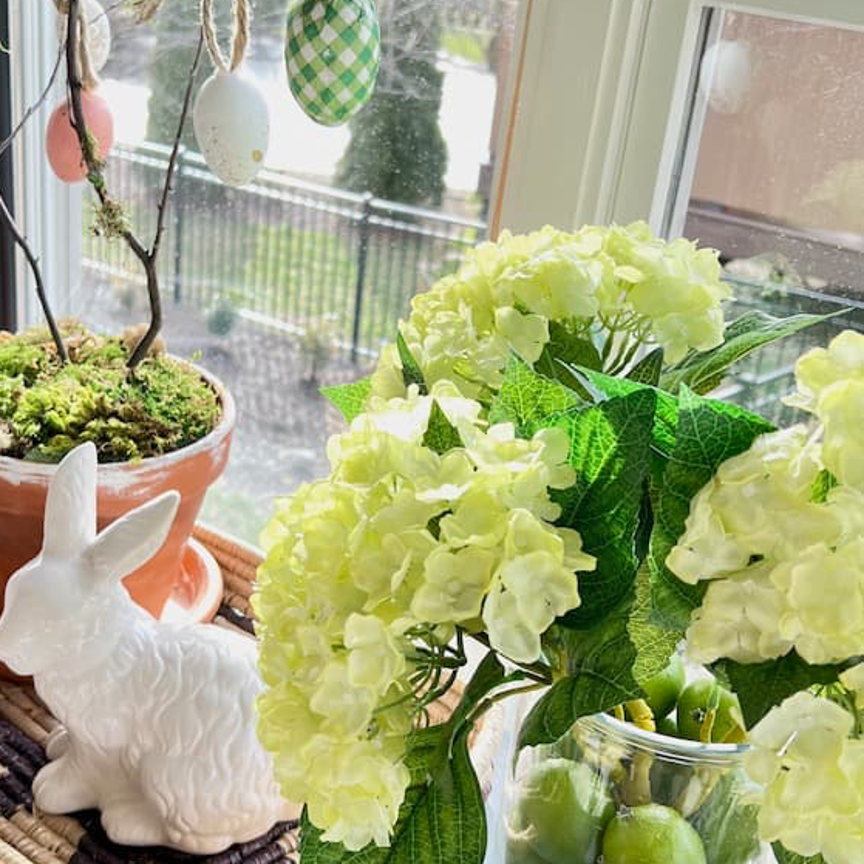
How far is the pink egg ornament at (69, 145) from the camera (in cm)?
100.5
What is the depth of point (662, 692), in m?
0.609
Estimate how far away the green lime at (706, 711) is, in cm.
59.5
